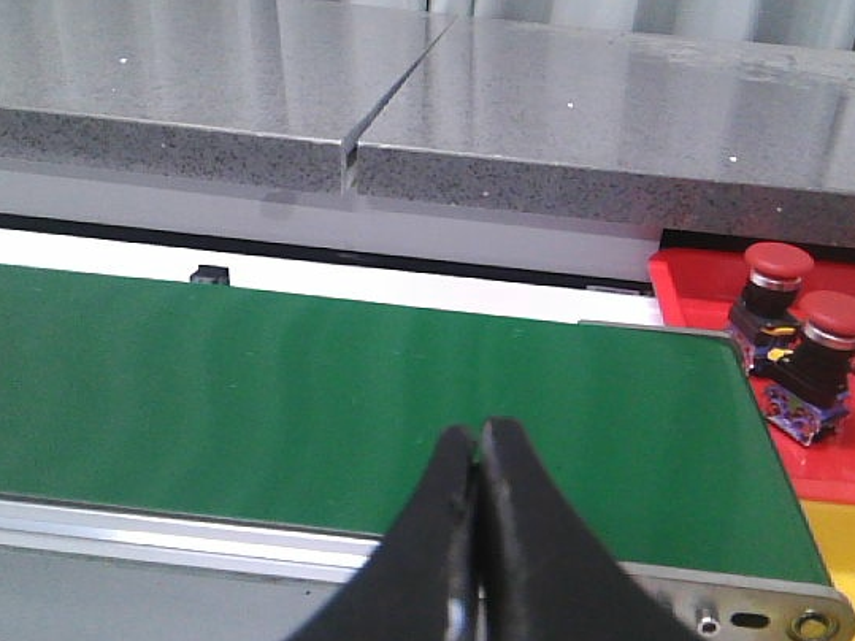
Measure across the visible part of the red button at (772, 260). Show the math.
True size: about 3.6 cm
Endpoints: (746, 260), (812, 260)
Size in the image = 812 - 746 = 66 px
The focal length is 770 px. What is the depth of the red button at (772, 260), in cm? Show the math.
Depth = focal length * true size / size in the image = 770 * 3.6 / 66 = 42.0 cm
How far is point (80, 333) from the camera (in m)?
0.333
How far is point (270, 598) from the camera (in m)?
0.255
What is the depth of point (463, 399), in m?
0.310
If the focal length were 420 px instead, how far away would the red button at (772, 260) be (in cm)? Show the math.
Depth = focal length * true size / size in the image = 420 * 3.6 / 66 = 22.9 cm
